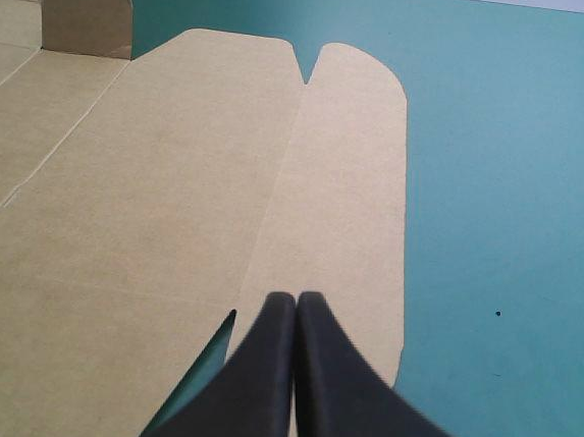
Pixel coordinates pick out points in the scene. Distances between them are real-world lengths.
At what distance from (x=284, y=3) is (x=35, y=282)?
46.1cm

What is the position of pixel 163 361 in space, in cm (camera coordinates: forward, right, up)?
(28.1, -7.0, -7.8)

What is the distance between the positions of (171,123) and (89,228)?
0.131 m

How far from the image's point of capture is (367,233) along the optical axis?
1.186ft

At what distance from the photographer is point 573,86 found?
0.529 m

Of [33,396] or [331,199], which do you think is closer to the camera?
[33,396]

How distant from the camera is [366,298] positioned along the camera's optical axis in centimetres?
32.2

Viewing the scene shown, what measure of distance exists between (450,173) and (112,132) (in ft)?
0.927

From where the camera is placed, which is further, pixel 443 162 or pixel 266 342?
pixel 443 162

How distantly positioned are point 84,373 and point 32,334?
0.134 feet

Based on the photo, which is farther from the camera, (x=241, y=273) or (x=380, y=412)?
(x=241, y=273)

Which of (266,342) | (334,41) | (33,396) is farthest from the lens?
(334,41)

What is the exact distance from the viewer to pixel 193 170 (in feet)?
1.291

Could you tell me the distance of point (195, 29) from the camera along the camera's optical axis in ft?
1.827

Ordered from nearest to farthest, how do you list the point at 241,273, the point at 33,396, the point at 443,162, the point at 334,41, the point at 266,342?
1. the point at 266,342
2. the point at 33,396
3. the point at 241,273
4. the point at 443,162
5. the point at 334,41

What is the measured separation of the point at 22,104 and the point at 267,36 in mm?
262

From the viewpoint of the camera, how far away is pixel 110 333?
29.0 cm

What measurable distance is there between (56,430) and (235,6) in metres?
0.505

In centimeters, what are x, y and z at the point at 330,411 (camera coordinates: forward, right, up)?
(7.3, 0.6, -2.7)

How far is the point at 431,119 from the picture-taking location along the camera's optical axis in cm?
46.9

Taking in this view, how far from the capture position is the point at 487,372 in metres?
0.294

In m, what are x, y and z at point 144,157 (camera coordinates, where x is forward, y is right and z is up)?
(0.399, -0.118, 0.049)

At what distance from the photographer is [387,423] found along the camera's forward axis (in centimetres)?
7.0
